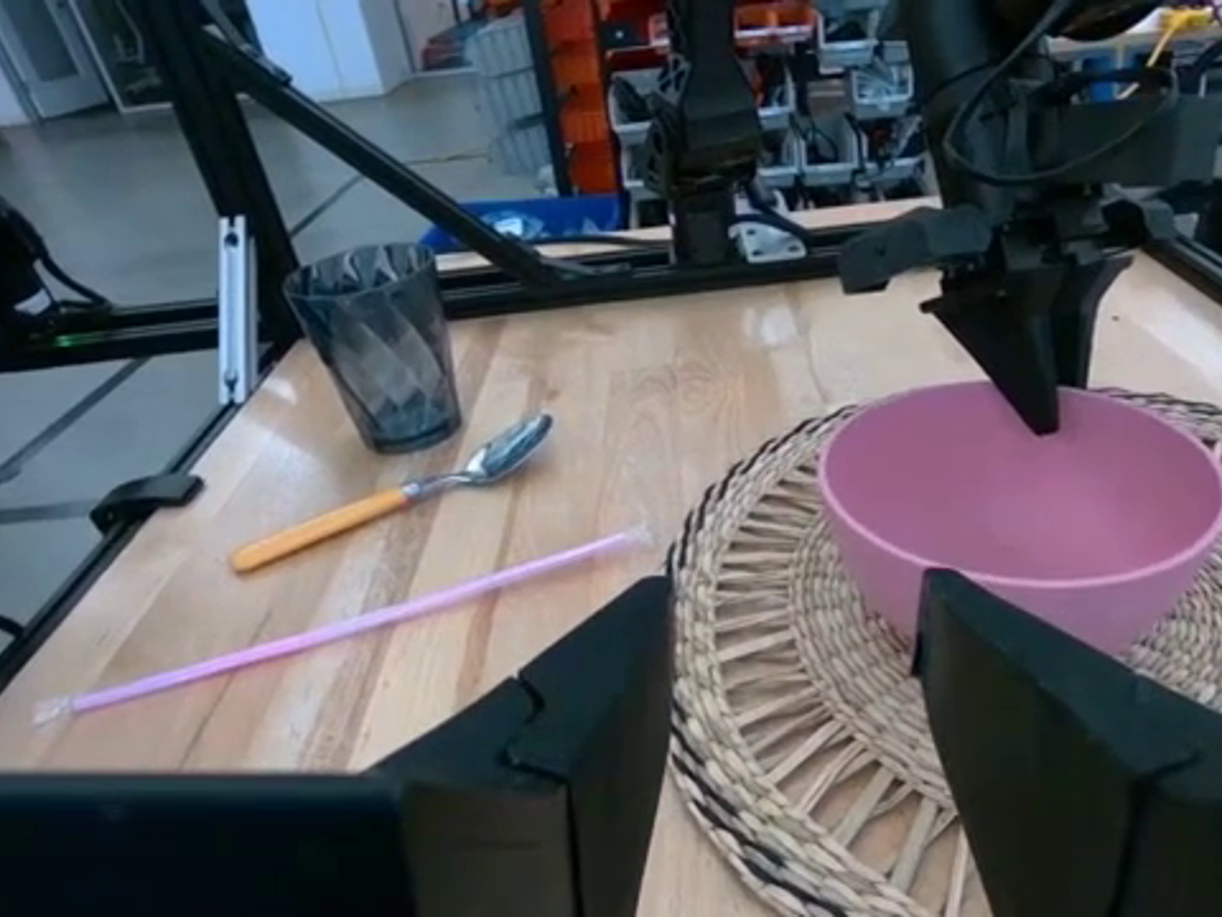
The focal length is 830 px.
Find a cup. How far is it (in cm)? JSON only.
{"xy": [362, 294], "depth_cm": 47.2}
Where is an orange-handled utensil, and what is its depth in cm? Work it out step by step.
Pixel: (505, 454)
Edges: (241, 572), (545, 436)
Span in the image = √((545 - 241)² + (572 - 436)²) = 333 px
True span ≈ 18.0 cm
Depth = focal length · true span / span in the image = 830 · 18.0 / 333 = 44.9 cm
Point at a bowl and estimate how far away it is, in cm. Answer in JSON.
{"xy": [1075, 518], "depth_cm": 35.8}
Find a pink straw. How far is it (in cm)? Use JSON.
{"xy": [528, 571], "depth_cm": 41.8}
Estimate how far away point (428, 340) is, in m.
0.51
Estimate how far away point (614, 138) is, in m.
2.38
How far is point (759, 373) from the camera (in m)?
0.57
